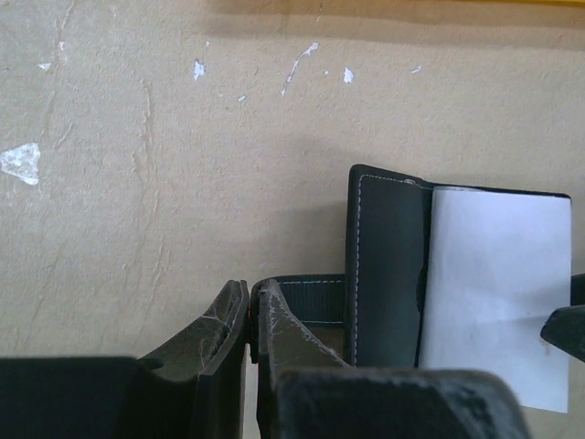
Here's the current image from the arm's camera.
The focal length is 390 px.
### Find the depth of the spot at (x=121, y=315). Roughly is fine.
Approximately 17 cm

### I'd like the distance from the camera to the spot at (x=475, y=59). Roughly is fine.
Approximately 21 cm

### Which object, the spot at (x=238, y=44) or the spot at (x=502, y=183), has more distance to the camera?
The spot at (x=502, y=183)

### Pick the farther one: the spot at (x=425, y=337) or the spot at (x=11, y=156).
The spot at (x=425, y=337)

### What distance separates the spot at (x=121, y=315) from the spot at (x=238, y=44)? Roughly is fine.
Approximately 13 cm

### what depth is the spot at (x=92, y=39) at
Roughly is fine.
Approximately 16 cm

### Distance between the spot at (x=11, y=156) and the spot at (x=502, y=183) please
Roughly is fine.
Approximately 24 cm

